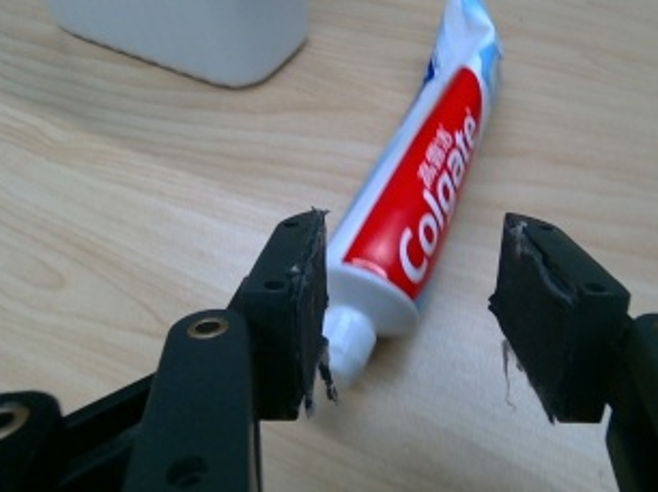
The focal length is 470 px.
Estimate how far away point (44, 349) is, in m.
0.156
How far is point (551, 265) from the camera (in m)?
0.084
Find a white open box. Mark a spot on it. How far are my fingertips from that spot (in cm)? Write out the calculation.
Where the fingertips would meet: at (412, 270), depth ≈ 11.2 cm
White open box: at (179, 20), depth ≈ 21.1 cm
Ahead = object depth - fingertip depth = 21.1 - 11.2 = 9.9 cm
Right of the fingertips ≈ -9.8 cm
Down from the fingertips ≈ -10.7 cm
Total distance = √(ahead² + right² + down²) = √(9.9² + (-9.8)² + (-10.7)²) = 17.6 cm
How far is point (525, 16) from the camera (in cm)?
28.7
